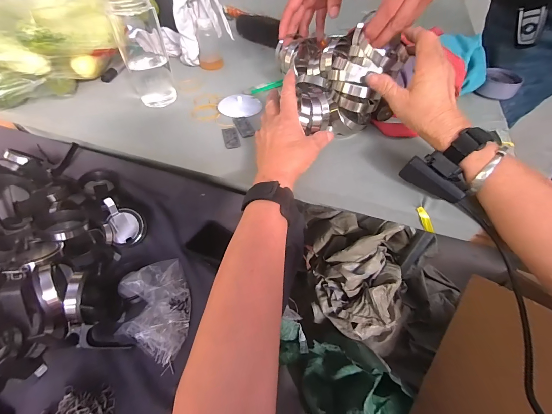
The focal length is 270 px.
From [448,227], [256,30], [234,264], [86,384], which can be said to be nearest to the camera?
[234,264]

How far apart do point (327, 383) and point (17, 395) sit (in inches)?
24.28

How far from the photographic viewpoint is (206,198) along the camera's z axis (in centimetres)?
58.0

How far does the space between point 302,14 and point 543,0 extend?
1.290ft

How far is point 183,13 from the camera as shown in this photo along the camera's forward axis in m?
0.503

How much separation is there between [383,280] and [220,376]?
524 millimetres

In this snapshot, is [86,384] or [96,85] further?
[96,85]

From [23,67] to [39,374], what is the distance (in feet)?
1.586

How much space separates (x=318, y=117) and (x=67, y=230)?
17.43 inches

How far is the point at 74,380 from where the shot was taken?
37.0 cm

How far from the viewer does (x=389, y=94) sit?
0.327 metres

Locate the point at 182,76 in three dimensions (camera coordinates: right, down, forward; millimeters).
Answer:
(-199, -277, 566)

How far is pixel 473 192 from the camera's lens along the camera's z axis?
30.2cm

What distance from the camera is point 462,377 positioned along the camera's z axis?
475 mm

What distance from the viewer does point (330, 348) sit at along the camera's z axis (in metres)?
0.696

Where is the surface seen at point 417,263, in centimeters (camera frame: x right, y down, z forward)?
(40.2, 16.0, 75.8)

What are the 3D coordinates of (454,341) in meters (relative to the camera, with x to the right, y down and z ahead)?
(0.336, 0.253, 0.500)

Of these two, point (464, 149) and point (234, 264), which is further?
point (464, 149)

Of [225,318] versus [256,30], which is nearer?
[225,318]

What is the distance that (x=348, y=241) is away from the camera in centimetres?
65.2

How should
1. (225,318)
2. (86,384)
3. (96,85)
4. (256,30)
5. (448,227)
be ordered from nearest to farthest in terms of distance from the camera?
(225,318)
(448,227)
(86,384)
(96,85)
(256,30)

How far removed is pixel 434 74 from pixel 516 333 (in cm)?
43.4

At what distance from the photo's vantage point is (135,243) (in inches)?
19.72
